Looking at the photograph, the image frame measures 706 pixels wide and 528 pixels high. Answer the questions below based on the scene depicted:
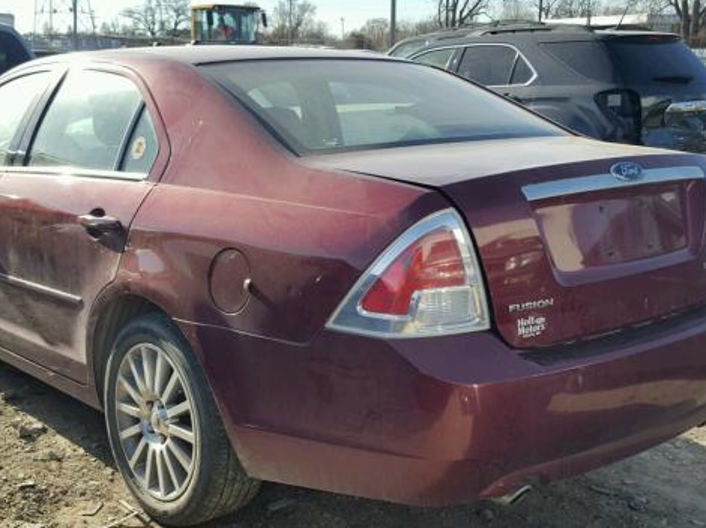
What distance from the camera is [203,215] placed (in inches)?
108

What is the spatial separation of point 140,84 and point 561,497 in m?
2.19

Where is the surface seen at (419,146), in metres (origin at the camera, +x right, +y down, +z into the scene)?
(0.22, -0.39, 2.98)

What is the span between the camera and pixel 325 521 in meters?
3.14

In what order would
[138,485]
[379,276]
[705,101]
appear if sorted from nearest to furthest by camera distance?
[379,276]
[138,485]
[705,101]

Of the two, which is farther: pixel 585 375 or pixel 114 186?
pixel 114 186

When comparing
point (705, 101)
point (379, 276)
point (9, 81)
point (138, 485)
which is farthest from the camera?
point (705, 101)

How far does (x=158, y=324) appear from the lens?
9.47ft

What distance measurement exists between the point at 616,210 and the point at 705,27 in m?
63.3

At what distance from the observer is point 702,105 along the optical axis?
7259mm

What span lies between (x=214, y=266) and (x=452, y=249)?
2.49 ft

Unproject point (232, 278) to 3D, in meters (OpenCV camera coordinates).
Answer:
(-0.36, 0.04, 2.61)

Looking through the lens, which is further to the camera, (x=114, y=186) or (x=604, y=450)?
(x=114, y=186)

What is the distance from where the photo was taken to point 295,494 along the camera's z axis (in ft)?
10.9

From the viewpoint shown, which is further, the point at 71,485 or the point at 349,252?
the point at 71,485

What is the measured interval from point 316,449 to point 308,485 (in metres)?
0.17

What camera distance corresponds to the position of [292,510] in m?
3.20

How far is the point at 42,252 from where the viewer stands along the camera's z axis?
342 centimetres

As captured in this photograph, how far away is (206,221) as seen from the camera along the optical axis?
2724mm

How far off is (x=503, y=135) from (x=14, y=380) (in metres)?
2.80

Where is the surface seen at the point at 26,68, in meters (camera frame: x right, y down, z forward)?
(-1.53, -0.92, 4.08)

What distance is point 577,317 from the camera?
2.48m

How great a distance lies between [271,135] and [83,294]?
971 mm
